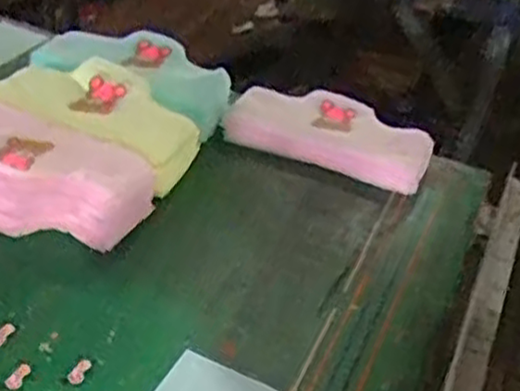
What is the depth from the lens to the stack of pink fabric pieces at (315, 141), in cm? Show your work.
Edges: (233, 103), (429, 162)
Real size across the line of sight ≈ 33.4 cm
Apparent size = √((429 − 233)² + (162 − 103)²) = 205 px
Focal length ≈ 730 px
Distance = focal length × real size / apparent size = 730 × 33.4 / 205 = 118.9 cm
